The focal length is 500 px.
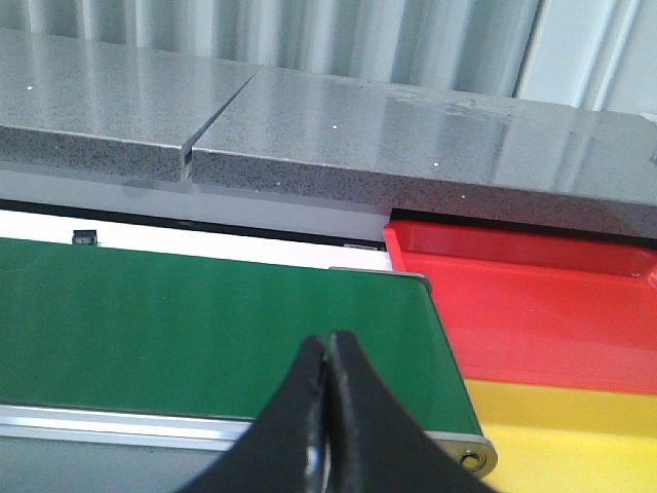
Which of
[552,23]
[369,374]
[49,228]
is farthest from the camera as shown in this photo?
[552,23]

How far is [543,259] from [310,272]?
0.321m

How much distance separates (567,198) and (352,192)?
223mm

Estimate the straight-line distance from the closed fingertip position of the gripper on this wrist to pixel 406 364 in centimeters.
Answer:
18.8

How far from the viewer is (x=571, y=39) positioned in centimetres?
100.1

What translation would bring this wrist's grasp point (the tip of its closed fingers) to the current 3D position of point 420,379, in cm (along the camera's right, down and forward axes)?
(5.0, 4.9, 16.7)

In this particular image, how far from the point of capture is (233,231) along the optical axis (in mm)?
568

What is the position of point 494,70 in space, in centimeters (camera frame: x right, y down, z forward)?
(34.9, -33.8, 105.0)

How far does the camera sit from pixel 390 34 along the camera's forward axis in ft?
3.353

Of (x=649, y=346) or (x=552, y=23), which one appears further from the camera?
(x=552, y=23)

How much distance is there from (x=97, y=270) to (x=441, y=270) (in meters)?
0.343

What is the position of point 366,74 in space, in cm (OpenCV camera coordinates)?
(8.8, -33.6, 106.6)

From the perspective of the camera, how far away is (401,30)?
3.349 ft

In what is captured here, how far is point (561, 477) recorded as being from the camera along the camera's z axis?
31.6 cm

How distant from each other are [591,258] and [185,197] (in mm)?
454

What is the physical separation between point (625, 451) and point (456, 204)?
0.268m

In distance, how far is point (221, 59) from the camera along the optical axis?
1051 millimetres

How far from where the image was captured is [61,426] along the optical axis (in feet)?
0.779

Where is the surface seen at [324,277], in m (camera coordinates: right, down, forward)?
(0.000, 0.032, 0.367)

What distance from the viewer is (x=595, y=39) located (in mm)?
999

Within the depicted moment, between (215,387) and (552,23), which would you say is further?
(552,23)

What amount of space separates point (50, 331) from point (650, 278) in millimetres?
591

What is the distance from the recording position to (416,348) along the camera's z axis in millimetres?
308

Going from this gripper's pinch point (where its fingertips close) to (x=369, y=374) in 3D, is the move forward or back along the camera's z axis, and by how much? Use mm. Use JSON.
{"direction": "back", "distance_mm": 24}

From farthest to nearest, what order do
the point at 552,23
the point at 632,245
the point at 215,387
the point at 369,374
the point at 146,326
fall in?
the point at 552,23, the point at 632,245, the point at 146,326, the point at 215,387, the point at 369,374

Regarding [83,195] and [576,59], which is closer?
[83,195]

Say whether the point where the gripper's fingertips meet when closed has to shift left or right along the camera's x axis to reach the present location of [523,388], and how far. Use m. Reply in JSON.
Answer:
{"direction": "right", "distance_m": 0.131}
